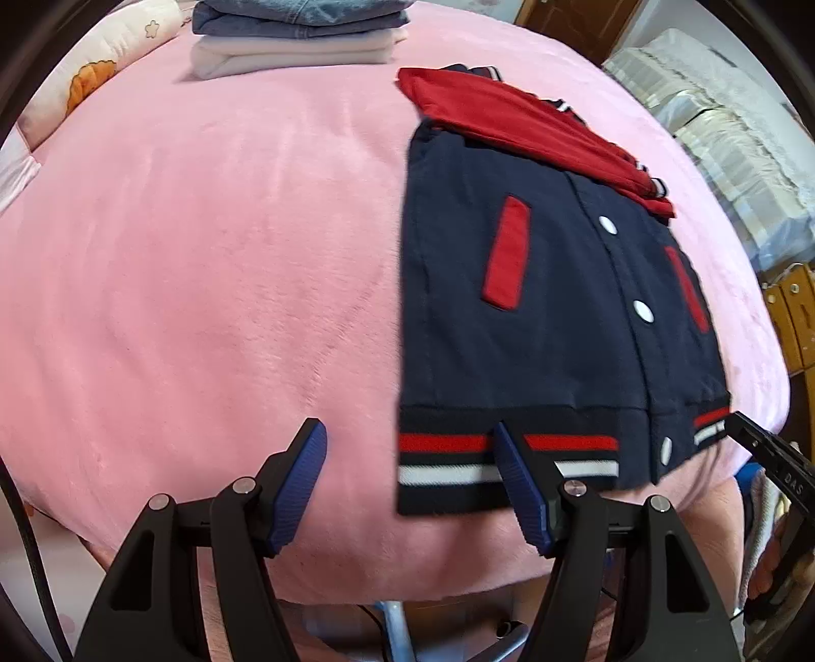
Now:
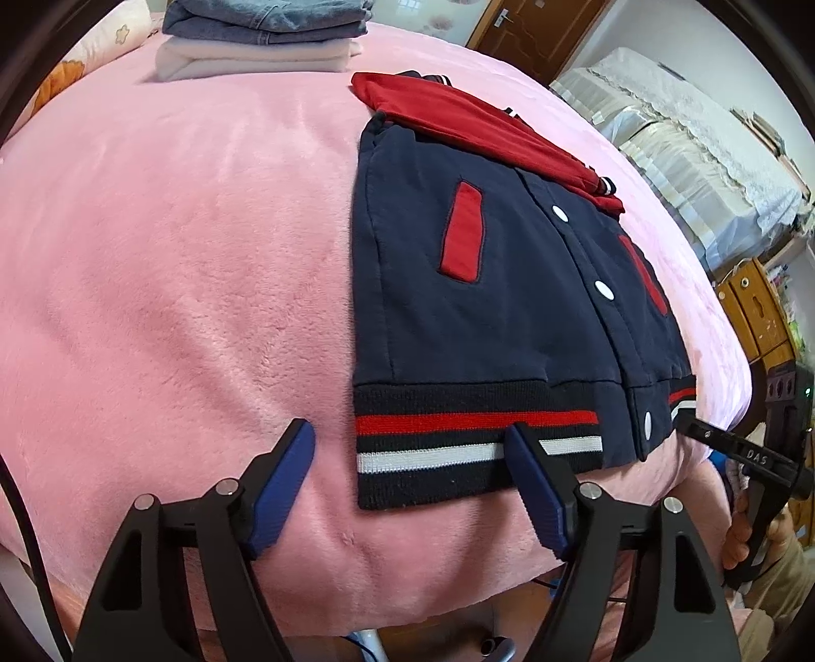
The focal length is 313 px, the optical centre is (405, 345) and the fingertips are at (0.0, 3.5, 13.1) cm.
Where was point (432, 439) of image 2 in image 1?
[465, 458]
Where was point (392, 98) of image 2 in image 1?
[440, 97]
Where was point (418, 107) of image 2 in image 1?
[467, 108]
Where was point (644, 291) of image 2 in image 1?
[684, 308]
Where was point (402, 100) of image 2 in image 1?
[450, 99]
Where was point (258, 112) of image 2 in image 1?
[304, 118]
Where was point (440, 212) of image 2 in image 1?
[486, 231]
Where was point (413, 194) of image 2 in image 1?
[460, 212]
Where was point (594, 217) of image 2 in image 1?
[643, 224]
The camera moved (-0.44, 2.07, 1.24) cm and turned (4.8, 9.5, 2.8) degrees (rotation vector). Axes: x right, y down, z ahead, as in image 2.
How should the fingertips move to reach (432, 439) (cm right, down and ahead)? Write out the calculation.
In image 1: (465, 458)
Lens distortion: small
With the camera's turn undone = (465, 458) rotated by (-4.8, -9.5, -2.8) degrees = (420, 484)
Shift in y = 484 - 439 = 45 px
Pixels from centre = 484 - 345 = 139 px
Depth = (focal length * move down - pixels from centre * move ahead) / shift = (313 * 2.07 - 139 * 1.24) / 45 = (647.91 - 172.36) / 45 = 475.55 / 45 = 10.6 cm
Right of the camera = (x - centre x) * depth / focal length = (432 - 405) * 10.6 / 313 = 0.9 cm
Down from the camera = (y - centre y) * depth / focal length = (439 - 345) * 10.6 / 313 = 3.2 cm
Offset = (right, down, depth) - fingertips = (0.9, 3.2, 10.6) - (0.0, 3.5, 13.1) = (0.9, -0.3, -2.5) cm
Is that point where the fingertips would close? yes
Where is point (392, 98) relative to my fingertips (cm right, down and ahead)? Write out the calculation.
In image 1: (440, 97)
Lens distortion: too large to triangulate
Depth: about 20.9 cm
Right of the camera: about -1.1 cm
Down from the camera: about -21.5 cm
Offset = (right, down, depth) - fingertips = (-1.1, -21.5, 20.9) - (0.0, 3.5, 13.1) = (-1.1, -25.0, 7.8) cm
Is that point where the fingertips would close? no
